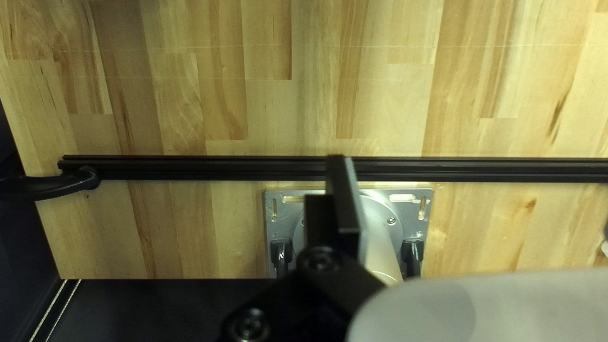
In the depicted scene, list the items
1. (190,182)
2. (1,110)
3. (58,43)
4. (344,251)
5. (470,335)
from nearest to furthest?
(470,335) < (344,251) < (58,43) < (190,182) < (1,110)

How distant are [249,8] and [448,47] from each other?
18.9 centimetres

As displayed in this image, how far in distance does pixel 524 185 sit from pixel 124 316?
683mm

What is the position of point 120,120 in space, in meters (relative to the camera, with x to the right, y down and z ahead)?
(-0.190, -0.052, 0.487)

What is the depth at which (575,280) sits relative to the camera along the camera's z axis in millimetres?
77

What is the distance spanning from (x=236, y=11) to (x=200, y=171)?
6.60 inches

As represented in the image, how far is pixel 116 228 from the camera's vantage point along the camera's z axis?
55.3cm

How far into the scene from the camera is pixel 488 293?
0.246ft

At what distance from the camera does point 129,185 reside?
523mm

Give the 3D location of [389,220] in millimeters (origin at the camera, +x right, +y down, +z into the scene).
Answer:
(94, 55, 528)

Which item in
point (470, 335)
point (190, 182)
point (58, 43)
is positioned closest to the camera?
point (470, 335)

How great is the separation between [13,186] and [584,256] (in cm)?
65.7

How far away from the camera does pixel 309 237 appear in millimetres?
116

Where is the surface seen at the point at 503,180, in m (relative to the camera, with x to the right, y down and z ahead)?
(0.215, 0.010, 0.524)

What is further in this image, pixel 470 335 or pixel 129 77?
pixel 129 77

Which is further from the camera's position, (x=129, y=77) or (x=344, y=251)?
(x=129, y=77)

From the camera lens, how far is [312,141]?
0.50 meters

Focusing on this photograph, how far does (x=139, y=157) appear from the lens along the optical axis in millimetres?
505

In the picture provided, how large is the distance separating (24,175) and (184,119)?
0.20m

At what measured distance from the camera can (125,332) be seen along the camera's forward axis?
31.73 inches

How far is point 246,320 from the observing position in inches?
3.61

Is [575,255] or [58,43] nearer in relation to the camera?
[58,43]
